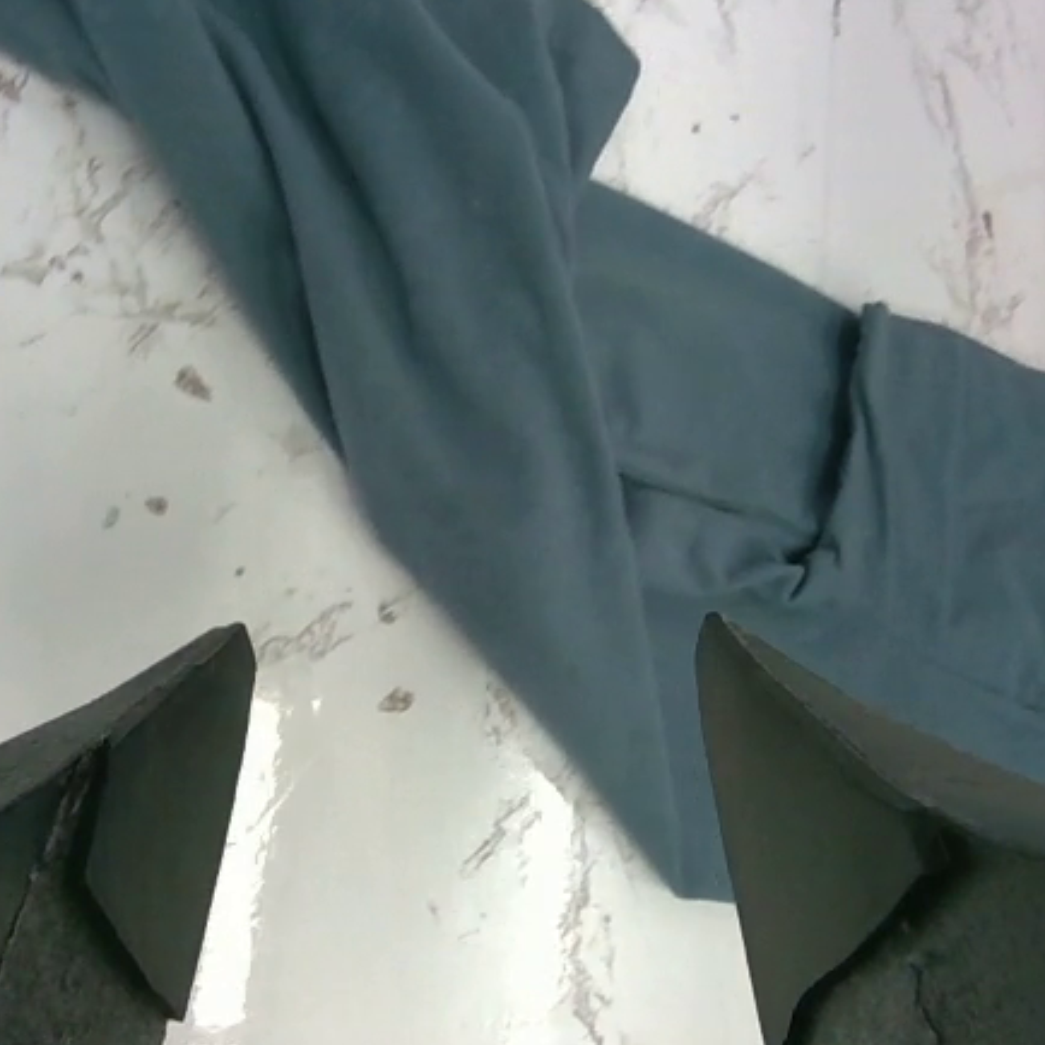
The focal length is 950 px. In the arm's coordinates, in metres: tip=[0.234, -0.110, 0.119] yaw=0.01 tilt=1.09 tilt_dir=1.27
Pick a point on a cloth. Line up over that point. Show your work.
Cloth: at (571, 437)
Going straight down, the gripper lands at: (251, 649)
Offset right in the picture: about 0.075 m
Offset up in the picture: about 0.056 m
Picture right, in the arm's axes = (cos(yaw), sin(yaw)) = (cos(0.01), sin(0.01)) = (1.000, 0.010)
Picture up, in the arm's axes = (-sin(yaw), cos(yaw)) = (-0.010, 1.000)
Move = offset right * picture right + offset up * picture up = 0.075 * (1.000, 0.010) + 0.056 * (-0.010, 1.000) = (0.074, 0.057) m
New position = tip + move = (0.234, -0.110) + (0.074, 0.057) = (0.308, -0.053) m
Distance to move = sqrt(0.074^2 + 0.057^2) = 0.093 m
Lined up before moving (within 0.02 m)? 0.093 >= 0.02, so no
